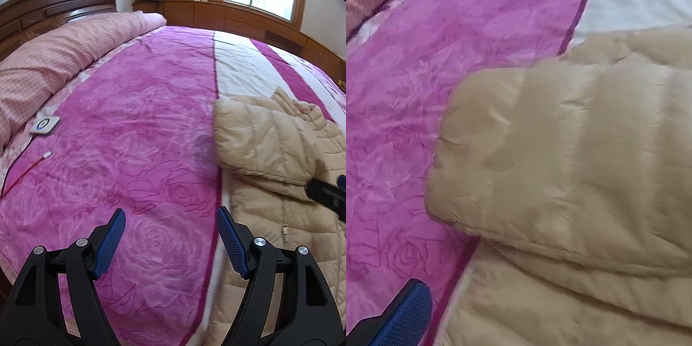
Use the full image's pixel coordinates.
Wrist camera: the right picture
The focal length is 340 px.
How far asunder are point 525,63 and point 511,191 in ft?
0.680

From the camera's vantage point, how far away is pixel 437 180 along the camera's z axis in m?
0.216

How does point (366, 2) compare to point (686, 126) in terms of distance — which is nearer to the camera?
point (686, 126)

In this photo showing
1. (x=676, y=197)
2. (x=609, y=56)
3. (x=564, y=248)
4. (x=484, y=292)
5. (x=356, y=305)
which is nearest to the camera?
(x=676, y=197)

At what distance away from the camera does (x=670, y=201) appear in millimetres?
155

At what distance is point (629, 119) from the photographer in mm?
183

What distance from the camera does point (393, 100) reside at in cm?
40.2

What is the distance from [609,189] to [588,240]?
29 mm

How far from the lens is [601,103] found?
7.79 inches

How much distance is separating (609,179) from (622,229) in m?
0.028

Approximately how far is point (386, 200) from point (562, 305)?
20.3cm

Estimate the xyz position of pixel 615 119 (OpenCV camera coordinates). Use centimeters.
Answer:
(5.4, -3.1, 18.8)

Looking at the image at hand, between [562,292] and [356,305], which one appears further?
[356,305]

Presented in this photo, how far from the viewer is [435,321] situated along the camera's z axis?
0.220 metres

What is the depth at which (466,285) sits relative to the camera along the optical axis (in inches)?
8.88

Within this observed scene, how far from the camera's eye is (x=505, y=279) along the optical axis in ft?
0.669

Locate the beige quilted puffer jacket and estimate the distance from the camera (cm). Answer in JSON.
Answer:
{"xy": [682, 269], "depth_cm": 15.7}

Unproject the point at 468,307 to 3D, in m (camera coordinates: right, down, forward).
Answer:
(-0.034, 0.084, 0.203)
